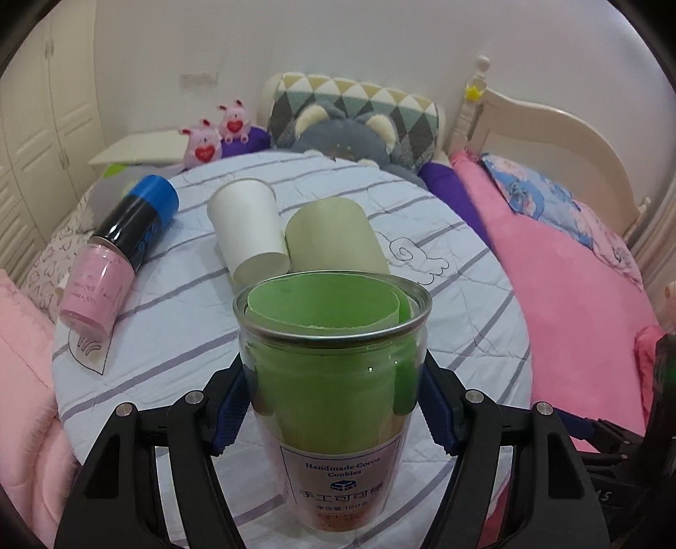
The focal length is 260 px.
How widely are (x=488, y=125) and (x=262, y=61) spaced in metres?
1.072

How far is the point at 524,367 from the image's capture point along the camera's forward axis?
208 millimetres

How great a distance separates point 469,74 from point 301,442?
130.7 cm

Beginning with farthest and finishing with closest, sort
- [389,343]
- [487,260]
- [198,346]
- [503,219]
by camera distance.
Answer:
[503,219], [487,260], [198,346], [389,343]

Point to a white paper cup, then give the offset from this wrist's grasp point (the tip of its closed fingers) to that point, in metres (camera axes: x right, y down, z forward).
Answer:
(249,232), offset (-0.067, -0.071, 0.073)

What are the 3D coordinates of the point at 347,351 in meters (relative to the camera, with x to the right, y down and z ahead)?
(0.004, 0.020, 0.069)

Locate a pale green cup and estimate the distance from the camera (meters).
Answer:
(333, 236), 0.193 meters

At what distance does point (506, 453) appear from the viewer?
0.149m

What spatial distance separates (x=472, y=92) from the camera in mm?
766

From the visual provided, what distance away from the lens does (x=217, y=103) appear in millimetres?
1017

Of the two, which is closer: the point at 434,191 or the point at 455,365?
the point at 455,365

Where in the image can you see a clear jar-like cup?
(333, 380)

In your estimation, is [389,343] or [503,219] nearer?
[389,343]

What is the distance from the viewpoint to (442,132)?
2.858ft

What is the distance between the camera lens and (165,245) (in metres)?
0.248

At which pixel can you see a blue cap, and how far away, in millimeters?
(155, 197), 223 millimeters

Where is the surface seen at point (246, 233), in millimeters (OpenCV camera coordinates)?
(-70, -36, 203)

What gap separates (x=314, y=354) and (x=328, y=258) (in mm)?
121

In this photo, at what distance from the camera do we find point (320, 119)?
0.798 m

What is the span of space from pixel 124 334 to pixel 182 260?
0.325 ft

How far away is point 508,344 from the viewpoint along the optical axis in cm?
22.4

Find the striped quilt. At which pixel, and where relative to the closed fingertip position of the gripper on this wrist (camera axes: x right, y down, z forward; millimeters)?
(177, 338), offset (-129, 16, 55)
